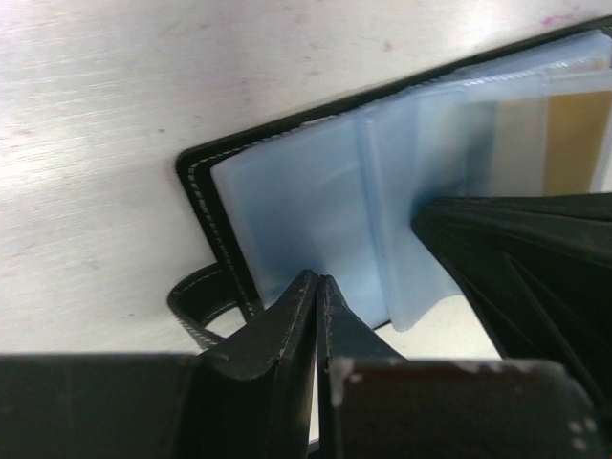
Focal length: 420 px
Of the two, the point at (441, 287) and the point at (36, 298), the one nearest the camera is the point at (36, 298).
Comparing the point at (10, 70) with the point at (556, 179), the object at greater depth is the point at (556, 179).
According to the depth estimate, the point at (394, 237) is 6.1 in from the camera.
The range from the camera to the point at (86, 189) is 4.7 in.
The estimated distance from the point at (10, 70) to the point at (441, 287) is 6.7 in.
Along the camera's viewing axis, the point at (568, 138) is 5.4 in out.
